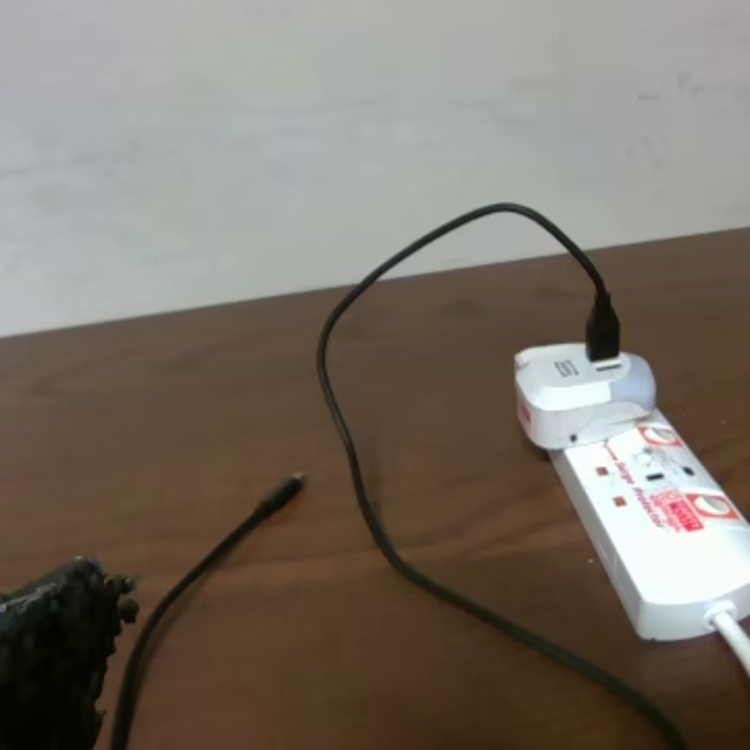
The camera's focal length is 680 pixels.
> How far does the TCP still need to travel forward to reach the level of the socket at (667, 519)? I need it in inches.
6.9
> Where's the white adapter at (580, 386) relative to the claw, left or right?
right
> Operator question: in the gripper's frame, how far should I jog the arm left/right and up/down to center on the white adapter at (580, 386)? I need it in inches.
right: 2.9; down: 3.2
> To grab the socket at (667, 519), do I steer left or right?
right
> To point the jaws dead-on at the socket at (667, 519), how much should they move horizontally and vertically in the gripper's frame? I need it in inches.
right: 4.1; down: 4.5
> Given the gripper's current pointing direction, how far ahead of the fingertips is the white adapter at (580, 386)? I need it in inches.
9.5
